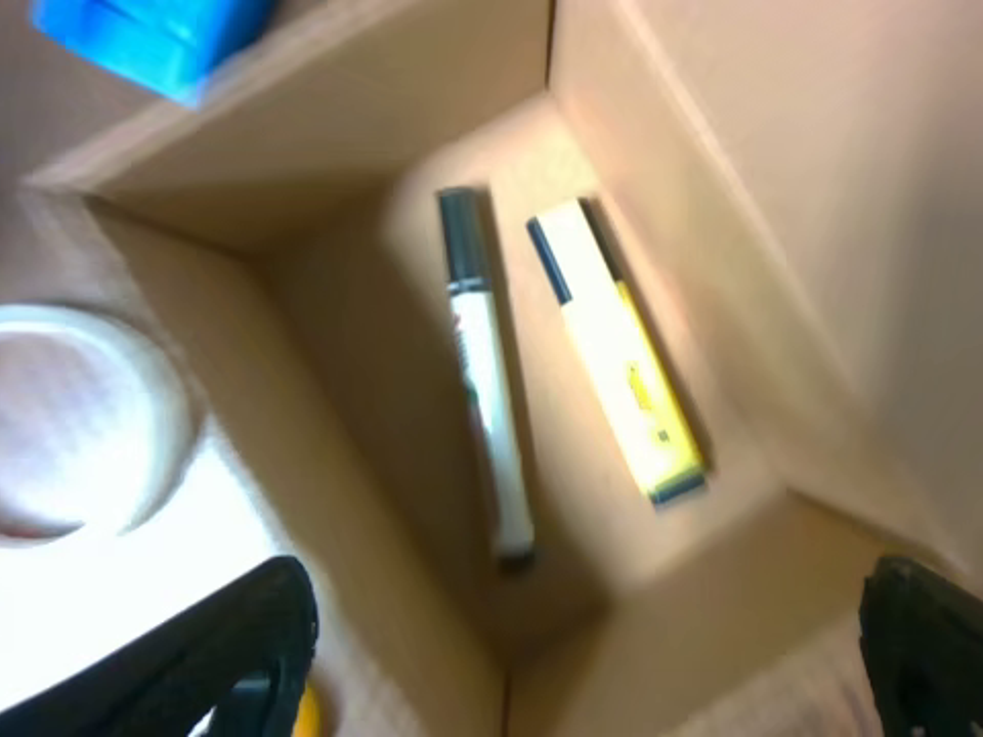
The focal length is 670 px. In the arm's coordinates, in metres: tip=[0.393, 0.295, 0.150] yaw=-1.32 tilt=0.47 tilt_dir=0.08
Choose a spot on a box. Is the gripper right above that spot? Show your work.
Box: at (246, 205)
Where the gripper would land: (548, 470)
Gap right in the image ≈ -0.095 m
Gap up in the image ≈ 0.086 m
Image right, in the arm's axes = (cos(yaw), sin(yaw)) = (cos(-1.32), sin(-1.32)) = (0.248, -0.969)
Image up, in the arm's axes = (-sin(yaw), cos(yaw)) = (0.969, 0.248)
Move = gap right * image right + gap up * image up = -0.095 * (0.248, -0.969) + 0.086 * (0.969, 0.248) = (0.060, 0.113) m
Goal = tip + move = (0.393, 0.295) + (0.060, 0.113) = (0.453, 0.408) m
Distance to move = sqrt(0.060^2 + 0.113^2) = 0.128 m
Lined up (within 0.02 m)? 0.128 >= 0.02, so no
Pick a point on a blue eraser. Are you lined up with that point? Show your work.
Blue eraser: at (160, 41)
Where the gripper would land: (548, 470)
Gap right in the image ≈ -0.140 m
Gap up in the image ≈ 0.154 m
Image right, in the arm's axes = (cos(yaw), sin(yaw)) = (cos(-1.32), sin(-1.32)) = (0.248, -0.969)
Image up, in the arm's axes = (-sin(yaw), cos(yaw)) = (0.969, 0.248)
Move = gap right * image right + gap up * image up = -0.140 * (0.248, -0.969) + 0.154 * (0.969, 0.248) = (0.115, 0.174) m
Goal = tip + move = (0.393, 0.295) + (0.115, 0.174) = (0.508, 0.469) m
Distance to move = sqrt(0.115^2 + 0.174^2) = 0.209 m
Lined up (within 0.02 m)? 0.209 >= 0.02, so no
